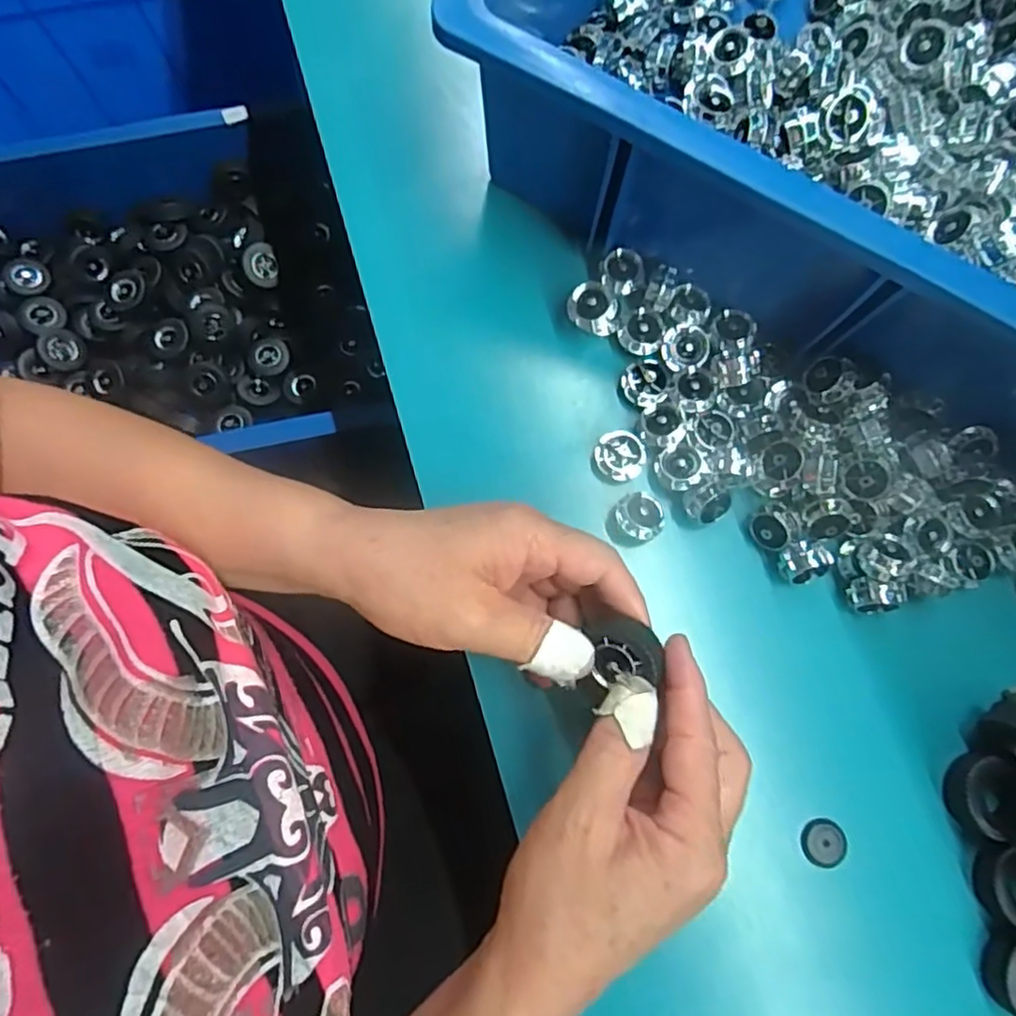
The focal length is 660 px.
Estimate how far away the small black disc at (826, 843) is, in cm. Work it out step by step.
Endpoints: (824, 818), (824, 869)
Physical size ≈ 2.4 cm
Apparent size = 869 − 818 = 51 px
Depth = focal length × physical size / apparent size = 660 × 2.4 / 51 = 31.1 cm
